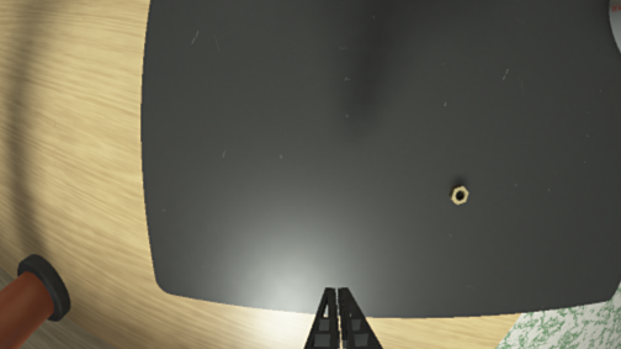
What left-right and up-down translation of the end effector aligns it with the nut seen at (462, 194), leaving depth alone (inches)?
4.1 inches to the right, then 1.3 inches up
Want to know: the spot at (168, 238) or the spot at (134, 250), nearer the gripper tips?
The spot at (168, 238)
What movement along the gripper's own three axes takes its tips to the spot at (62, 136) (inches)?
9.8 inches to the left, then 3.4 inches up, then 3.3 inches forward
How far away along the pointing direction is the nut seen at (462, 194) from the gripper fingertips (inches)?
3.0 inches
